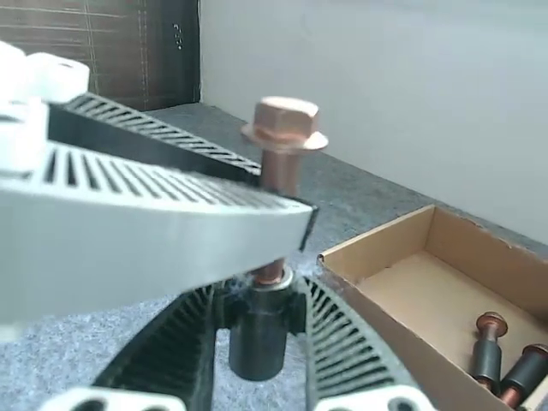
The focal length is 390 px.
Depth reading at the black sleeve at (258,338)? Round it. Tell me briefly.
The black sleeve at (258,338) sits 0.11 m from the camera.

For this image, is the spot at (301,301) less than 0.05 m away from the camera? Return a boolean.
False

Where along the depth axis is the spot at (49,218), counting from the camera? Round it. Use a full sentence.
Relative to the camera, the spot at (49,218) sits at a depth of 0.05 m.

the spot at (344,123) vs the spot at (397,24), which is further away
Use a full sentence.
Checking the spot at (344,123) against the spot at (397,24), the farther from the camera turns out to be the spot at (344,123).

Is the spot at (471,396) less than 0.088 m from the camera? Return a boolean.
False

